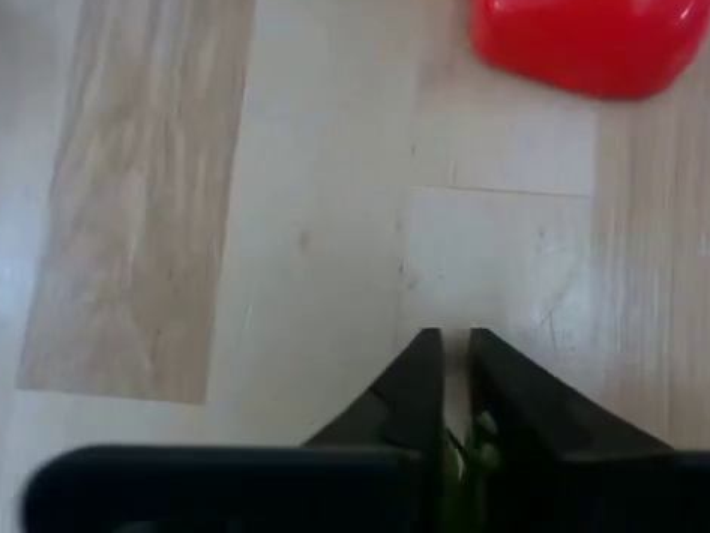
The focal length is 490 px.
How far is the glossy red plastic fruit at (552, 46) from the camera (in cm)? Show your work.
Real size ≈ 4.9 cm
Opposite edges: (473, 46), (700, 46)
Size in the image = 700 - 473 = 227 px
Depth = focal length * real size / size in the image = 490 * 4.9 / 227 = 10.6 cm
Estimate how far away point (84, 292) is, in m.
0.117
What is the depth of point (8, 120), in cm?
12.4
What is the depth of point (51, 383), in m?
0.115
